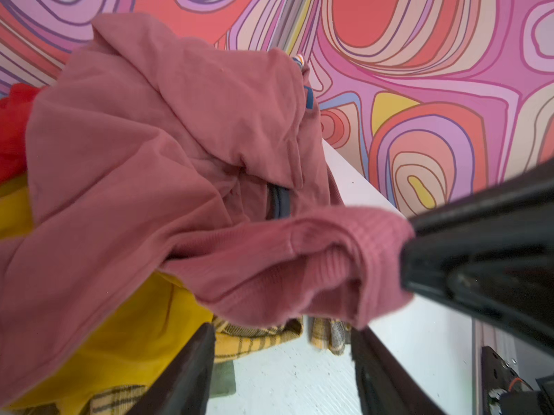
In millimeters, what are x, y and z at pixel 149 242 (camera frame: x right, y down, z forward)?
(-70, 18, 130)

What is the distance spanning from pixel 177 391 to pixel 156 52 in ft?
0.704

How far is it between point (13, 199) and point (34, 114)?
7.6cm

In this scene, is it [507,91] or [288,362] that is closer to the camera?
[288,362]

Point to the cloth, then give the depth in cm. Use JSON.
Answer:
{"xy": [307, 258], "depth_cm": 7.4}

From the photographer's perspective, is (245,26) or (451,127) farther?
(245,26)

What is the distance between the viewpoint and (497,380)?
1.195ft

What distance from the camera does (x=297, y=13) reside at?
1.883 ft

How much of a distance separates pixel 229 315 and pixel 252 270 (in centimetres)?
2.3

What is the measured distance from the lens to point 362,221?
64 mm

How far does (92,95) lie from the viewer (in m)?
0.167

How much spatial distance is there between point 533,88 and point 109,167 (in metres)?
0.625

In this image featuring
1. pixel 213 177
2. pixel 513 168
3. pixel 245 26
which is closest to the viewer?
pixel 213 177

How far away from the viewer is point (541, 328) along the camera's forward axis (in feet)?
0.203

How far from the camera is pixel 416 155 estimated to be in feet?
1.778

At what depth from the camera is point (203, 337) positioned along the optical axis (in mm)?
87

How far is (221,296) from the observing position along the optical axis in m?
0.094

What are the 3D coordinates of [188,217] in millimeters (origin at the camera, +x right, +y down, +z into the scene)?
(-55, 6, 145)
